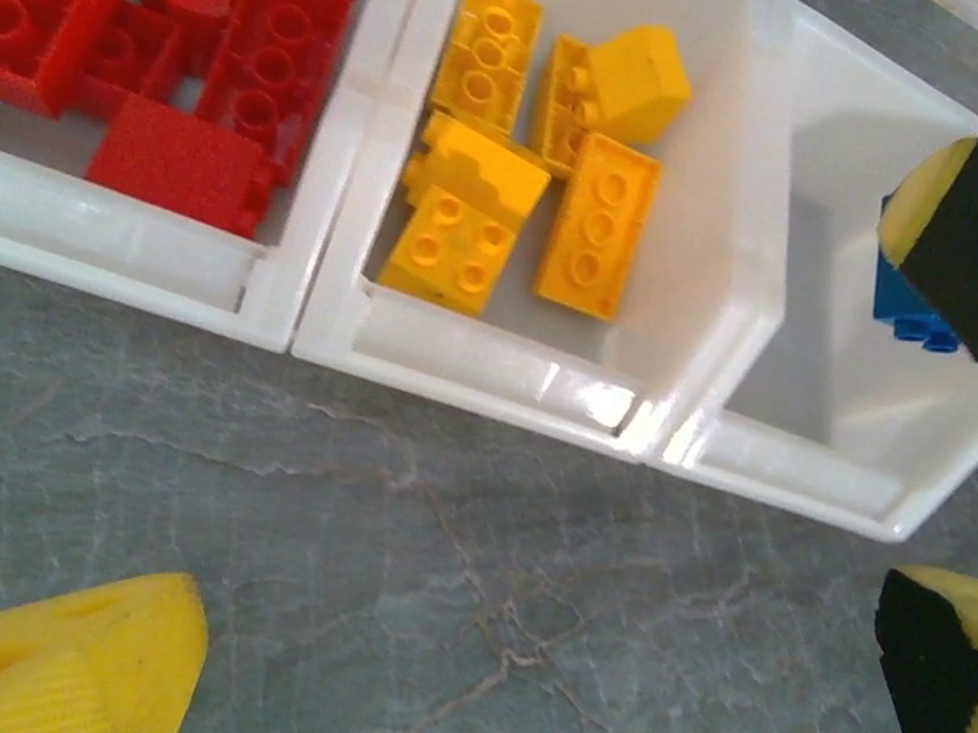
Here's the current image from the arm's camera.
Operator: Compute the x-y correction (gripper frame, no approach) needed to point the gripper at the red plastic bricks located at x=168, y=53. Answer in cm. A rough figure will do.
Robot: You'd move 11cm to the left and 6cm up.
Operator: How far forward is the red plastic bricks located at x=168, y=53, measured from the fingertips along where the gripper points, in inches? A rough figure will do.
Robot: Estimated 6in.
